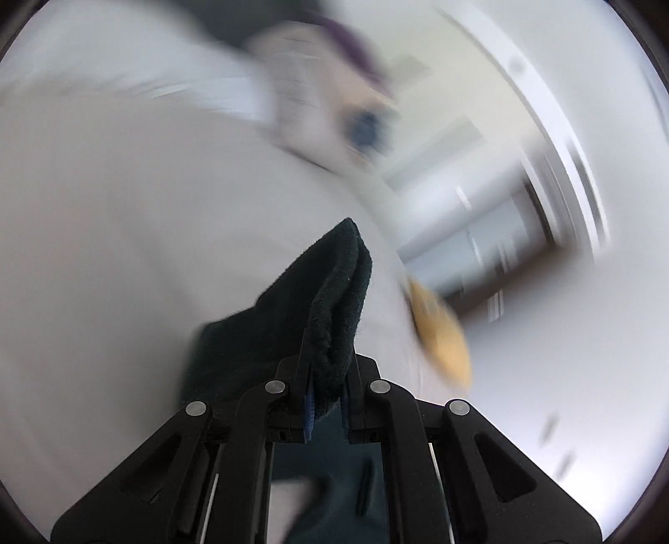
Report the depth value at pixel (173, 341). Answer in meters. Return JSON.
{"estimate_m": 0.254}

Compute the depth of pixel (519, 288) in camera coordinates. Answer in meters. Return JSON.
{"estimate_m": 2.463}

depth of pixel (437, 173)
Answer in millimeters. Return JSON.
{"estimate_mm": 2329}

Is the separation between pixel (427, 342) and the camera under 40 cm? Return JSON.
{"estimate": false}

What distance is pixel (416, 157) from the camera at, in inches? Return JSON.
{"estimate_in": 90.5}

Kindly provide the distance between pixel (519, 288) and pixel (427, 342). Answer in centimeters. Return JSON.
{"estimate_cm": 243.8}

